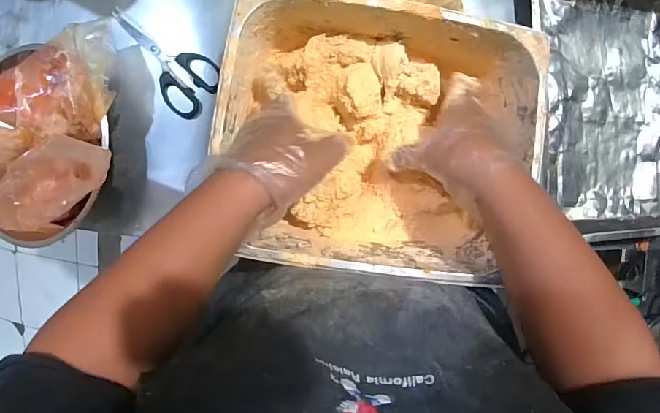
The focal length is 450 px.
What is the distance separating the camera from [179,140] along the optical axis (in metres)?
0.541

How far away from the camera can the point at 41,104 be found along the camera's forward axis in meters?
0.420

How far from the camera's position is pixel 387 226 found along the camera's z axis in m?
0.521

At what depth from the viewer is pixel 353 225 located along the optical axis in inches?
19.73

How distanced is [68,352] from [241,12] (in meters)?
0.337

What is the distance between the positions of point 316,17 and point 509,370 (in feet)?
1.252

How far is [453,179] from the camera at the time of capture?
1.310 ft

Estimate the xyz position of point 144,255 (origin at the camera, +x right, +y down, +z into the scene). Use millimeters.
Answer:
(-138, 39, 314)

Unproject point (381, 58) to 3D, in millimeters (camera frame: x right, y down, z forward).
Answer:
(55, -158, 459)

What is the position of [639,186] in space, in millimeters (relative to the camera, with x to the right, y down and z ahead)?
(462, -14, 554)

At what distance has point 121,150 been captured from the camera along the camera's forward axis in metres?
0.547

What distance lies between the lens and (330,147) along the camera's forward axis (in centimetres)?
39.9

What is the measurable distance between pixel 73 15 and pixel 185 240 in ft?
1.480

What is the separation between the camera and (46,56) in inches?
16.80

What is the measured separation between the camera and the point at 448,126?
1.318 ft

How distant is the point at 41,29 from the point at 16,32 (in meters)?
0.050
